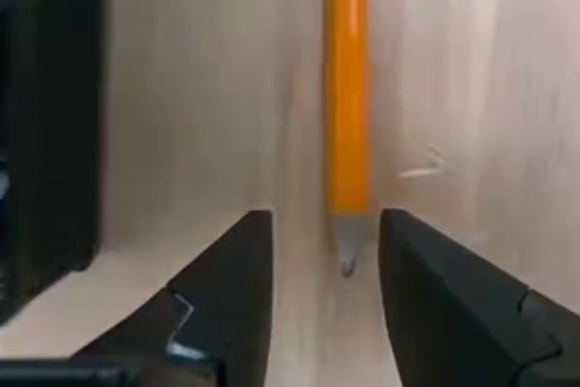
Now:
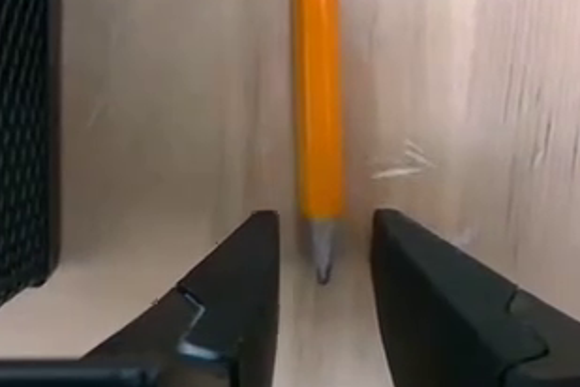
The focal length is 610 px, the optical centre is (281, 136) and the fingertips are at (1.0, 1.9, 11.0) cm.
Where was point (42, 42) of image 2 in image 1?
[93, 44]
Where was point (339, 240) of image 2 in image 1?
[360, 236]
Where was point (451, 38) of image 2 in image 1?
[471, 48]
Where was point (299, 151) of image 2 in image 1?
[327, 151]
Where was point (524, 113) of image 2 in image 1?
[540, 118]
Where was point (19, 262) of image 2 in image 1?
[67, 247]
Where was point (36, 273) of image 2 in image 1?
[80, 259]
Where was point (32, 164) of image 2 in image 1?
[83, 157]
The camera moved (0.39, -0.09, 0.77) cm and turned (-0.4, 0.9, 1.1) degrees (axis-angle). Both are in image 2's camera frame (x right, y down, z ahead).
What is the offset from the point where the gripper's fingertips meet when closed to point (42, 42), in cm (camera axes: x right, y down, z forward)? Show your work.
Match in image 1: (93, 44)
Lens distortion: small
Corrected for the turn = (93, 44) rotated by (0.4, -0.9, -1.1) degrees = (80, 43)
Parallax in x = 80 − 42 = 38 px
Pixels from centre = 80 − 281 = -201 px
Depth = (focal length × move right − pixels from centre × move ahead) ÷ parallax = (610 × 0.39 − (-201) × 0.77) ÷ 38 = (237.9 − (-154.77)) ÷ 38 = 392.67 ÷ 38 = 10.3 cm
Right of the camera = (x − centre x) × depth ÷ focal length = (42 − 281) × 10.3 ÷ 610 = -4.0 cm
Down from the camera = (y − centre y) × depth ÷ focal length = (42 − 136) × 10.3 ÷ 610 = -1.6 cm
Offset = (right, down, depth) − fingertips = (-4.0, -1.6, 10.3) − (1.0, 1.9, 11.0) = (-5.0, -3.5, -0.7) cm
Would the fingertips close on that exact spot? no
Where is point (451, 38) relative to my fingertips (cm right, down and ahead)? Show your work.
Match in image 1: (471, 48)
Lens distortion: small
Corrected for the turn = (471, 48) rotated by (0.4, -0.9, -1.1) degrees = (459, 41)
Parallax in x = 459 − 451 = 8 px, too small to triangulate
Depth ≈ 10.5 cm
Right of the camera = (x − centre x) × depth ÷ focal length = (451 − 281) × 10.5 ÷ 610 = 2.9 cm
Down from the camera = (y − centre y) × depth ÷ focal length = (38 − 136) × 10.5 ÷ 610 = -1.7 cm
Offset = (right, down, depth) − fingertips = (2.9, -1.7, 10.5) − (1.0, 1.9, 11.0) = (1.9, -3.6, -0.5) cm
Would the fingertips close on that exact spot? no
